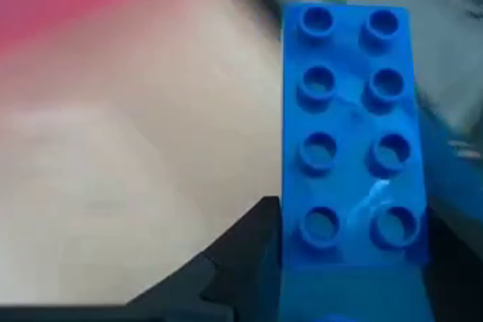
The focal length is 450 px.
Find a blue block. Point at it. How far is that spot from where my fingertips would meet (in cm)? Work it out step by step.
Where the fingertips would meet: pixel (347, 214), depth ≈ 10.9 cm
Blue block: pixel (353, 188), depth ≈ 9.6 cm
Forward = object depth − fingertip depth = 9.6 − 10.9 = -1.3 cm
Right of the fingertips ≈ 0.0 cm
Down from the fingertips ≈ -0.8 cm
Total distance = √(forward² + right² + down²) = √((-1.3)² + 0.0² + (-0.8)²) = 1.5 cm
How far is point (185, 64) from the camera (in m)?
0.323
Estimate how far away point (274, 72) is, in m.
0.361
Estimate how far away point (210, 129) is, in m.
0.313
